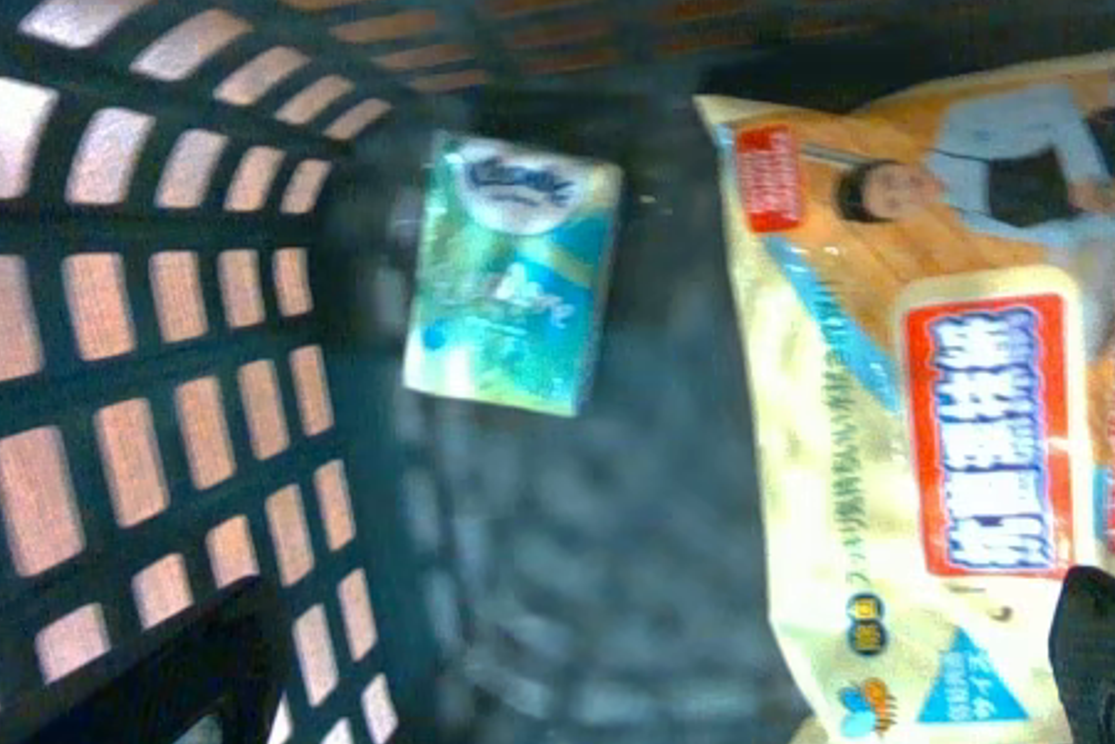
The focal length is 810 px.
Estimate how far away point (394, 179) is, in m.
0.246
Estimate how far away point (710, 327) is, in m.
0.254
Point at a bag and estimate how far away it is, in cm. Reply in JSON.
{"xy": [950, 216], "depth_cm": 21.3}
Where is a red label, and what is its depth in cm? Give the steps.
Pixel: (767, 149)
Endpoints: (763, 128), (776, 231)
Span in pixels = √((776 − 763)² + (231 − 128)²) = 104 px
Actual span ≈ 2.8 cm
Distance from the camera = focal length × actual span ÷ span in pixels = 810 × 2.8 ÷ 104 = 21.8 cm
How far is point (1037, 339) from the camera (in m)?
0.217
